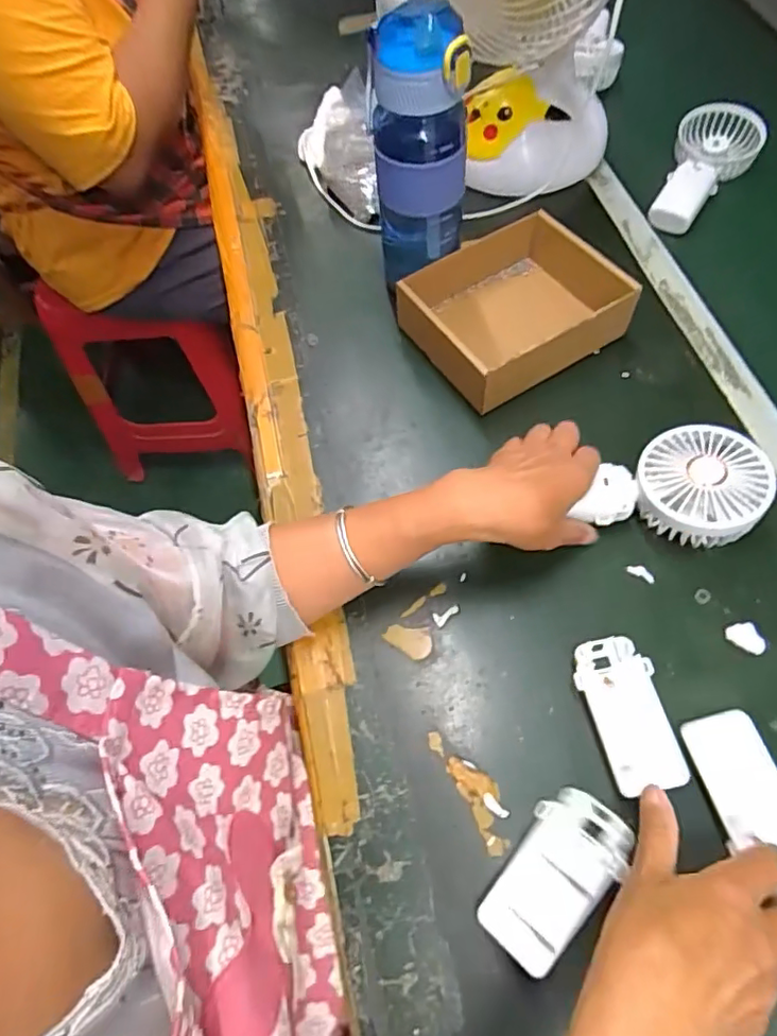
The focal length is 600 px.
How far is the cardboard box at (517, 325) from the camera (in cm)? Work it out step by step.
Opposite edges: (425, 356), (605, 257)
Actual span ≈ 18.4 cm
Span in the image = sqrt((605 - 425)^2 + (356 - 257)^2) = 205 px
Distance from the camera = focal length * actual span / span in the image = 600 * 18.4 / 205 = 53.9 cm
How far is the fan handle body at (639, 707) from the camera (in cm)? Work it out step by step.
Opposite edges: (608, 637), (661, 788)
Actual span ≈ 10.5 cm
Span in the image = sqrt((661 - 608)^2 + (788 - 637)^2) = 160 px
Distance from the camera = focal length * actual span / span in the image = 600 * 10.5 / 160 = 39.4 cm
